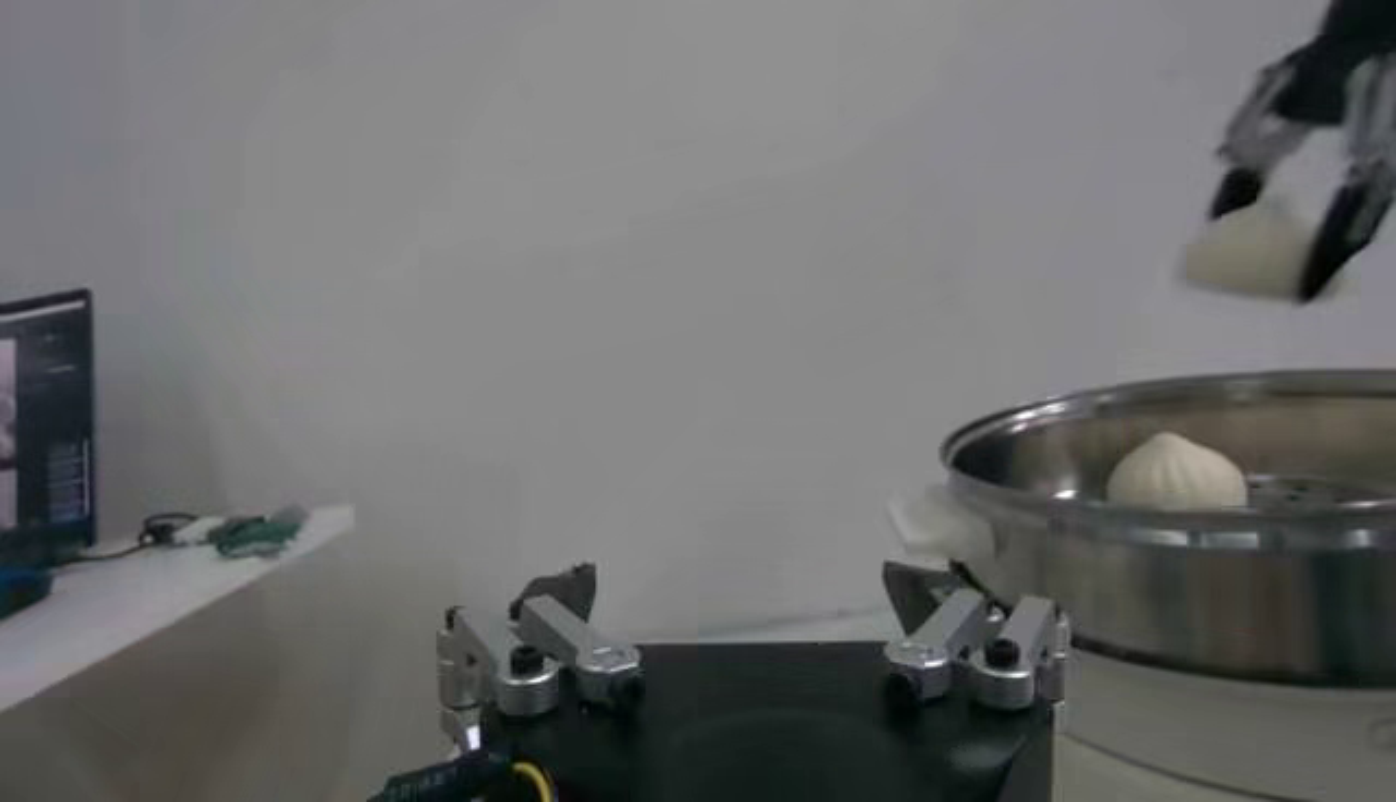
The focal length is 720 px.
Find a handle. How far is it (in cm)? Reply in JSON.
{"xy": [943, 532], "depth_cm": 38.1}
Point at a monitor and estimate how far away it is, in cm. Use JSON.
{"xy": [46, 323], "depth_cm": 68.3}
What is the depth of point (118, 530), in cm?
79.7
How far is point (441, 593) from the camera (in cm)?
78.3
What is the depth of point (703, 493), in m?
0.733
